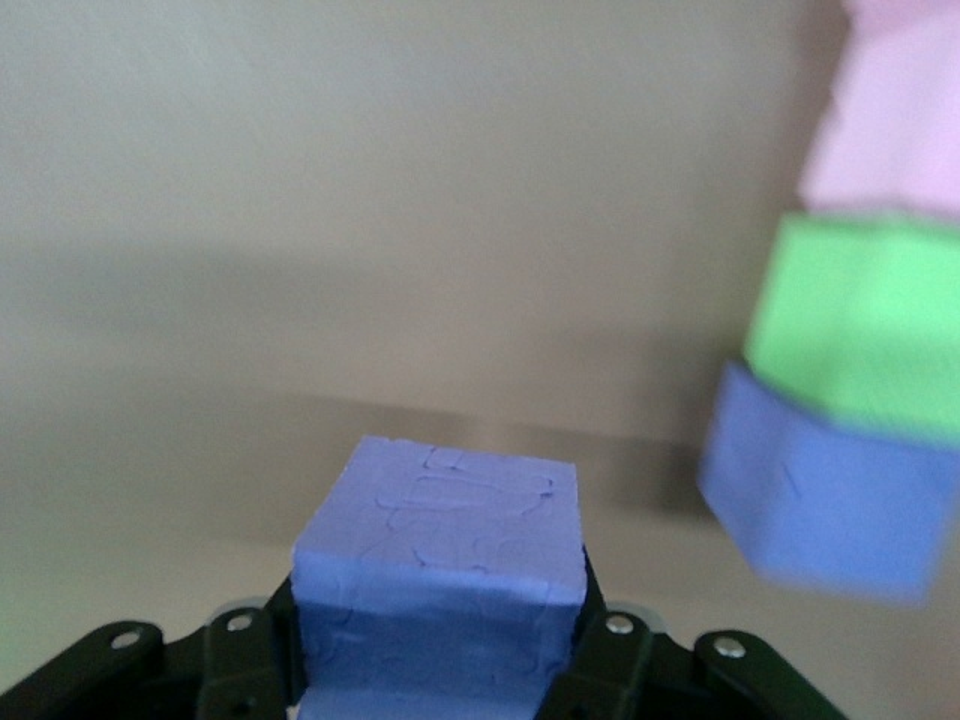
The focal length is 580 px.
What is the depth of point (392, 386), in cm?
24.5
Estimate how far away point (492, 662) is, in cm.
12.7
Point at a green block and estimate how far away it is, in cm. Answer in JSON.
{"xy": [855, 333], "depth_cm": 17.8}
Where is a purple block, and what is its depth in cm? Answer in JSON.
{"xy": [831, 509], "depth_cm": 19.2}
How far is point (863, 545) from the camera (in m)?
0.20
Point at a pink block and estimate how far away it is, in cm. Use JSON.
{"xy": [885, 153], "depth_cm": 18.4}
